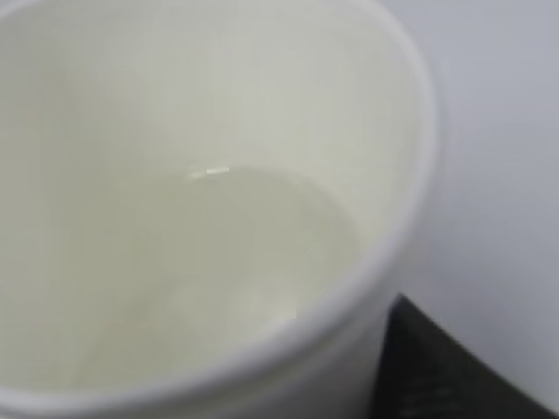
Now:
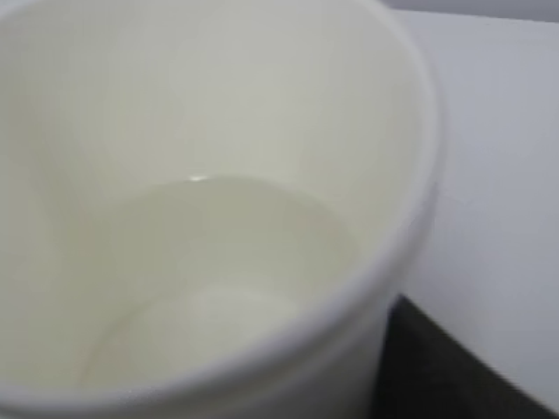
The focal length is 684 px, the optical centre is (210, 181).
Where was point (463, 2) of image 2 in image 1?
out of view
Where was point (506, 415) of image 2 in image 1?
on the gripper
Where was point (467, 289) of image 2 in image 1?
out of view
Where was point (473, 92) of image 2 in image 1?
out of view
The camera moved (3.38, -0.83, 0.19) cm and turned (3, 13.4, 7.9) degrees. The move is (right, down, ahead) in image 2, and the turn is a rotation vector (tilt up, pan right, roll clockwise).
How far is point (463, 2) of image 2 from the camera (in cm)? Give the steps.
Match in image 1: out of view, so can't triangulate
Estimated depth: about 29.7 cm
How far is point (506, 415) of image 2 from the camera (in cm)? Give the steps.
Match in image 1: it moves with the camera, so can't triangulate
Estimated depth: about 7.8 cm
